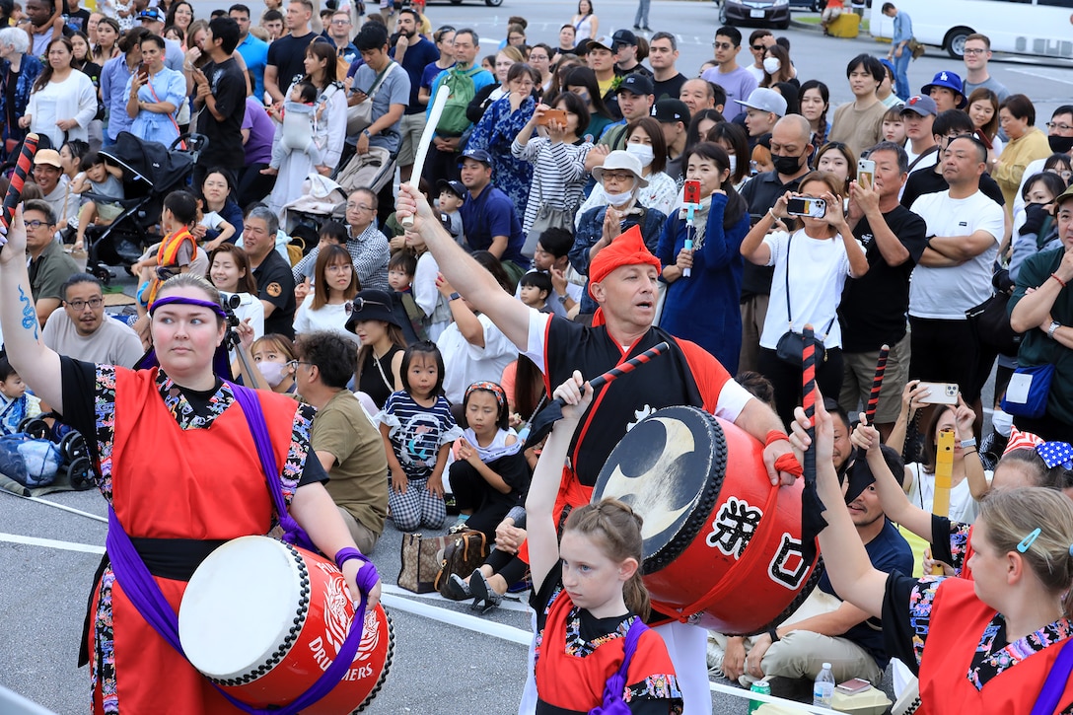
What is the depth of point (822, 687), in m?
9.992
